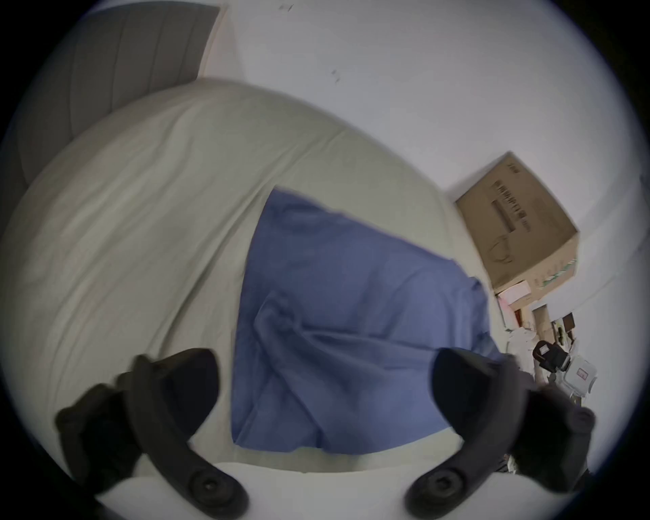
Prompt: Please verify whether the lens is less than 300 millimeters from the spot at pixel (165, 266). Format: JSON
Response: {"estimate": true}

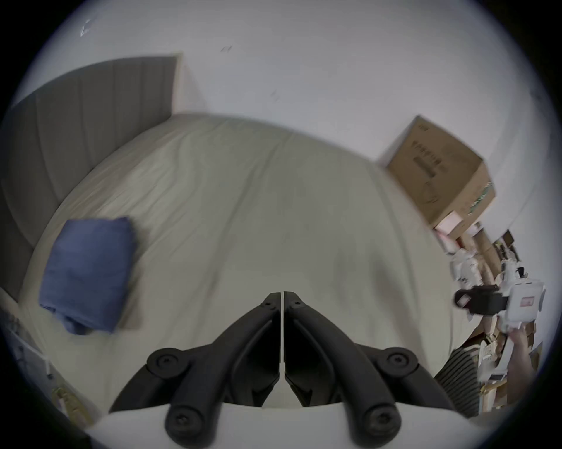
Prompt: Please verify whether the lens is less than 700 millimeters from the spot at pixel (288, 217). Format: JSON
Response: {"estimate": true}

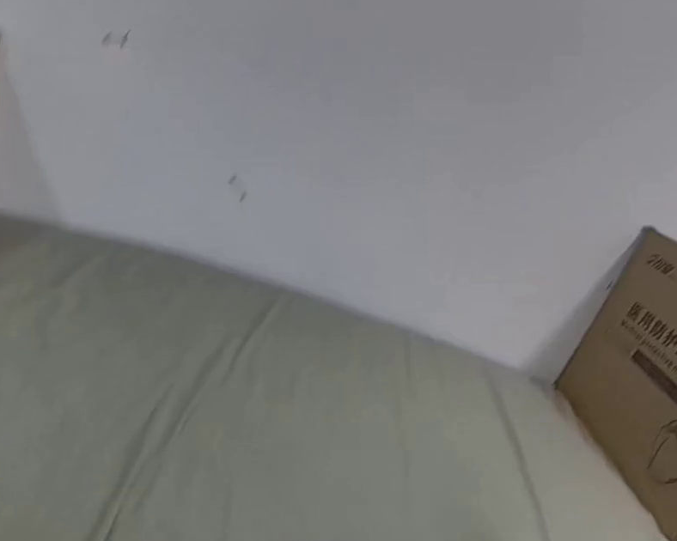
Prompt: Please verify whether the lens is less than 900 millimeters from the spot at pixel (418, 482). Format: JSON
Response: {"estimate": true}

